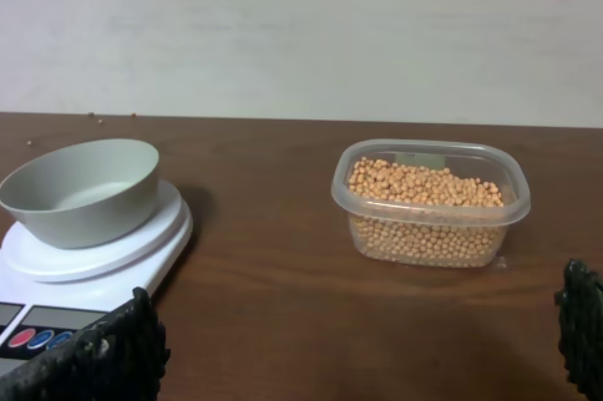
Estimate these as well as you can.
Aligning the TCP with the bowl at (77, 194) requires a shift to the left.
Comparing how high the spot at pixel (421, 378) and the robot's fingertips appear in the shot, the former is lower.
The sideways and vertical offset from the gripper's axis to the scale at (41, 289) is 9.2 in left and 5.3 in down.
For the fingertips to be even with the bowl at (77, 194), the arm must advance 10.4 in.
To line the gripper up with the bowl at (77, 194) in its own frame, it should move 10.1 in left and 4.1 in down.
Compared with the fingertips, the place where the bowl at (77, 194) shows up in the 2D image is higher.
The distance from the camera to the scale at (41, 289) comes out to 12.0 in.
